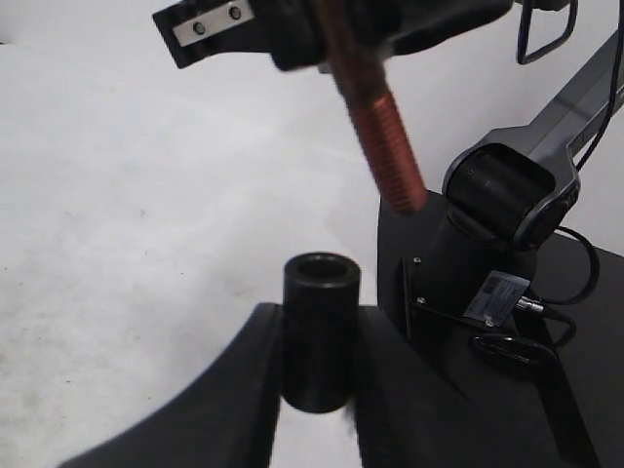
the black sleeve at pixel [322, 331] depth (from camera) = 10.5 cm
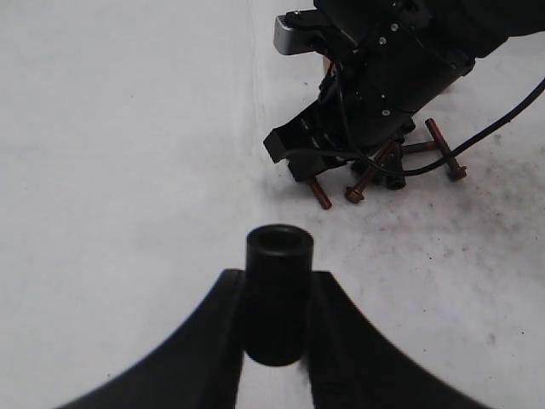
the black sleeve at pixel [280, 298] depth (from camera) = 10.5 cm
